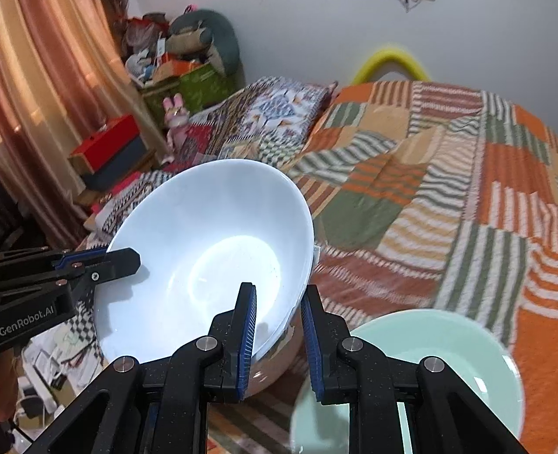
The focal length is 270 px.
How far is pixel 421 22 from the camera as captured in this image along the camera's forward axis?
90.0cm

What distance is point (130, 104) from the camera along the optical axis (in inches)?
53.00

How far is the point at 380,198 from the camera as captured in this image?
0.369m

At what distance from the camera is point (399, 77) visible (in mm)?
1185

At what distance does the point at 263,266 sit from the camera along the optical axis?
16.9cm

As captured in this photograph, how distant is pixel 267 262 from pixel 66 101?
163.1 centimetres

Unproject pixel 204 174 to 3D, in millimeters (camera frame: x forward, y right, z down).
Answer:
(183, -53, -37)

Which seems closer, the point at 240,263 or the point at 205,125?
the point at 240,263

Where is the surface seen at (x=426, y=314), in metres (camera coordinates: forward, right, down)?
(0.206, 0.131, 0.077)

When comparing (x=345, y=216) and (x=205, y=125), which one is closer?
(x=345, y=216)

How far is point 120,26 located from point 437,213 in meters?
2.100

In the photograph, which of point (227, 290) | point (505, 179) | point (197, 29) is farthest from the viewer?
point (197, 29)

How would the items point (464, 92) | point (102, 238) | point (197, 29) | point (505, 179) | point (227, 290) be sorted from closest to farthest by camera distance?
point (227, 290)
point (505, 179)
point (464, 92)
point (102, 238)
point (197, 29)

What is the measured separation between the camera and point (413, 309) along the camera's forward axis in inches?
8.39

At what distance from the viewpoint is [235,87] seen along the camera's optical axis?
156.8 cm

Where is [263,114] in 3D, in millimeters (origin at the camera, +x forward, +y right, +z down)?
(702, -43, -309)

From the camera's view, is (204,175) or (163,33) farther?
(163,33)

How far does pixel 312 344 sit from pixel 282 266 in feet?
0.259

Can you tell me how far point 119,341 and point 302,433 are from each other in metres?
0.146

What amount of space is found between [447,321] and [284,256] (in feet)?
0.544

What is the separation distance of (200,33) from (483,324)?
1725 millimetres

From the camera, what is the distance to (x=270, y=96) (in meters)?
0.739

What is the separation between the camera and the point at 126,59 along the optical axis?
4.507ft
